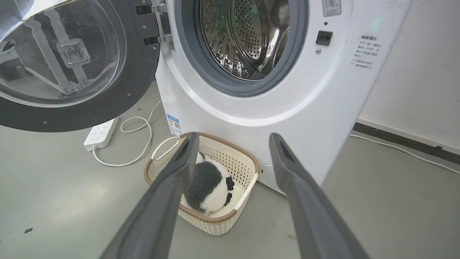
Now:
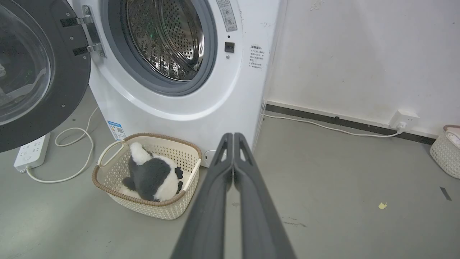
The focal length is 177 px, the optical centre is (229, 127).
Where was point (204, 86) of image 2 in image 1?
[277, 87]
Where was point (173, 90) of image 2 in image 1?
[238, 89]
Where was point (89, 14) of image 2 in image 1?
[163, 3]
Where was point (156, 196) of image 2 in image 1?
[202, 205]
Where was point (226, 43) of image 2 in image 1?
[320, 32]
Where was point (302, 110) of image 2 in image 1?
[387, 130]
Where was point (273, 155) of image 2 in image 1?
[344, 182]
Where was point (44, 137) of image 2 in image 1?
[112, 121]
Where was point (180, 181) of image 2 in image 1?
[230, 193]
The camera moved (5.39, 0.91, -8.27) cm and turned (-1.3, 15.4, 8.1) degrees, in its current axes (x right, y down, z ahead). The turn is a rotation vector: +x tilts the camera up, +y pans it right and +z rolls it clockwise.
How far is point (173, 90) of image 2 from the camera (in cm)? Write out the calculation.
Same point in image 1: (238, 89)
Lens distortion: small
Without the rotation = (238, 89) rotated by (1.3, -15.4, -8.1) degrees = (184, 86)
Disparity in x = 184 − 173 = 11 px
Pixels from centre = 184 − 229 = -45 px
Depth = (focal length × move right − pixels from centre × move ahead) / disparity = (177 × 5.39 − (-45) × (-8.27)) / 11 = (954.03 − 372.15) / 11 = 581.88 / 11 = 52.9 cm
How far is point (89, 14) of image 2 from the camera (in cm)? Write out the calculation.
Same point in image 1: (163, 3)
Lens distortion: too large to triangulate
Depth ≈ 46.3 cm
